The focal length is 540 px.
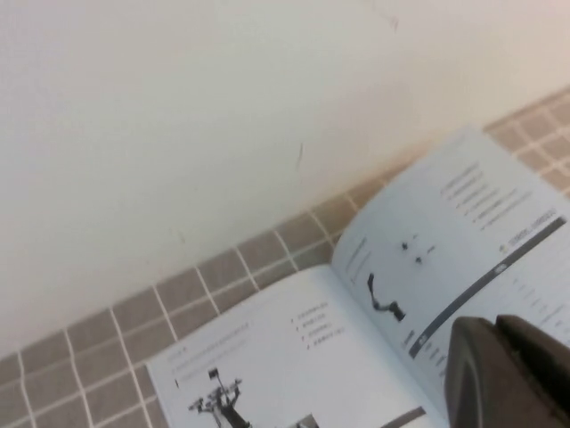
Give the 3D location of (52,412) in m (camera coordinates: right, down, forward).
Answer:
(-0.222, 0.186, 0.527)

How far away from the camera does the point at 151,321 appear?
58.5 centimetres

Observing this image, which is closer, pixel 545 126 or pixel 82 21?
pixel 82 21

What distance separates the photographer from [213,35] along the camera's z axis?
379mm

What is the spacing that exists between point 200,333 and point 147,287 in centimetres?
9.6

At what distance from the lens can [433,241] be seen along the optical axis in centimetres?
52.2

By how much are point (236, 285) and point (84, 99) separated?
0.29 meters

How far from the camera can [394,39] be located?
18.54 inches

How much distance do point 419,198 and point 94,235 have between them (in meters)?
0.32

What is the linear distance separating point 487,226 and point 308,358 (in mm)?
209

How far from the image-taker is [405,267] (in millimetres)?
533

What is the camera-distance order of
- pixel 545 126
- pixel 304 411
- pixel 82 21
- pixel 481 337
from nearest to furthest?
pixel 481 337, pixel 82 21, pixel 304 411, pixel 545 126

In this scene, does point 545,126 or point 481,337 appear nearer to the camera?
point 481,337

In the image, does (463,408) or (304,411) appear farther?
(304,411)

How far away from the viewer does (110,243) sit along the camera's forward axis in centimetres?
48.6

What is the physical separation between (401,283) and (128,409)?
290 mm

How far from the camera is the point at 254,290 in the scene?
59.4cm

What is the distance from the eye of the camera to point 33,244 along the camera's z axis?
446 millimetres

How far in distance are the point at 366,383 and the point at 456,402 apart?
1.334 feet

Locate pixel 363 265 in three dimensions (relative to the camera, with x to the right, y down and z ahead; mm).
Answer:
(86, 47, 566)

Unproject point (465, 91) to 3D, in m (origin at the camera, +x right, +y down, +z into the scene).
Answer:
(0.196, -0.138, 0.577)

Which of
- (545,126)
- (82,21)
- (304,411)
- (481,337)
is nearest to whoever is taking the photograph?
(481,337)

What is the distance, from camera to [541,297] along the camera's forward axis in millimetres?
460
